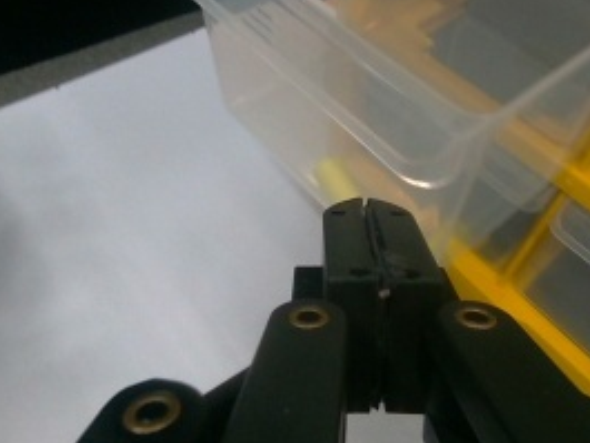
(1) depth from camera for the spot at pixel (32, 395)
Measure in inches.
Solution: 10.2
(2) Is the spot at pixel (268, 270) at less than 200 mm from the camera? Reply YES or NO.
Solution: NO.
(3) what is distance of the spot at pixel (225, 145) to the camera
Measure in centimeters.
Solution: 35.7
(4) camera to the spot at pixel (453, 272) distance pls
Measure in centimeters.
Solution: 27.2
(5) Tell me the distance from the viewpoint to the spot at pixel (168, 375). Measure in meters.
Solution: 0.263
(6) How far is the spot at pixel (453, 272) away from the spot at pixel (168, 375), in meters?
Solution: 0.166
